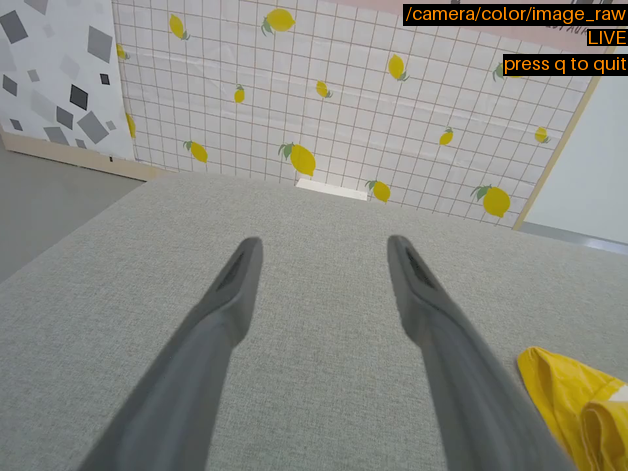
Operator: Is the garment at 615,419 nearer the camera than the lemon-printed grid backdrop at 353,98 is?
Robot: Yes.
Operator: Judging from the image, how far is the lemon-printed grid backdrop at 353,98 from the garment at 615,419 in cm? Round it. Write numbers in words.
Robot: Eighty-three centimetres.
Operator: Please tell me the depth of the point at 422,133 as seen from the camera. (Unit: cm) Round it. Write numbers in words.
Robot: Eighty-seven centimetres.
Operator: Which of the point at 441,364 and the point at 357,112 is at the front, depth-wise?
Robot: The point at 441,364.
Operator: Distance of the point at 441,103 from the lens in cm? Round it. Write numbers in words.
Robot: Eighty-two centimetres.
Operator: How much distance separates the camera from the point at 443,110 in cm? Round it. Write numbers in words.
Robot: Eighty-three centimetres.
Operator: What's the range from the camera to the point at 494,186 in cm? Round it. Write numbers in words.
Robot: Ninety-two centimetres.
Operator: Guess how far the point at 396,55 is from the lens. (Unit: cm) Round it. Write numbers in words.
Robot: Seventy-eight centimetres.
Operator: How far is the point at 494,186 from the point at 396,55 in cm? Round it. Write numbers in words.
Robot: Forty-six centimetres.
